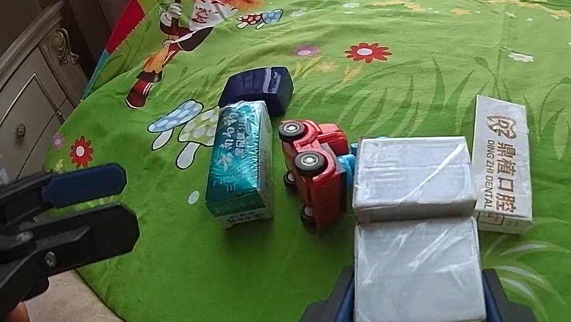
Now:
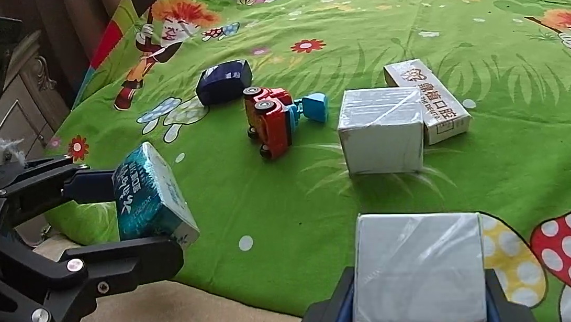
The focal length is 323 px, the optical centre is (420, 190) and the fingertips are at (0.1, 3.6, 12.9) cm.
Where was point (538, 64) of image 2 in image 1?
out of view
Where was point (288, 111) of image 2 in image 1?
[344, 170]
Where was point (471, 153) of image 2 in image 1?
out of view
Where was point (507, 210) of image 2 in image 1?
out of view
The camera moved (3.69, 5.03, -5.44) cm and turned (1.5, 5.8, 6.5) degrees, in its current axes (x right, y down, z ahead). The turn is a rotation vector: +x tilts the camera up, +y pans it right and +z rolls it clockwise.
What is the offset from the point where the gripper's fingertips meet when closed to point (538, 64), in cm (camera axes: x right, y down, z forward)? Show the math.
Same point in image 1: out of view, so can't triangulate
Estimated depth ≈ 27.3 cm
Right of the camera ≈ 11.1 cm
Down from the camera ≈ -11.8 cm
Offset = (right, down, depth) - fingertips = (11.1, -11.8, 27.3) - (0.1, 3.6, 12.9) = (11.0, -15.4, 14.4) cm
Between the fingers? no
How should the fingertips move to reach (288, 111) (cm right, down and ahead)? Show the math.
Same point in image 1: (344, 170)
Lens distortion: too large to triangulate
Estimated depth ≈ 18.9 cm
Right of the camera ≈ -8.4 cm
Down from the camera ≈ -5.0 cm
Offset = (right, down, depth) - fingertips = (-8.4, -5.0, 18.9) - (0.1, 3.6, 12.9) = (-8.5, -8.6, 6.0) cm
Between the fingers? no
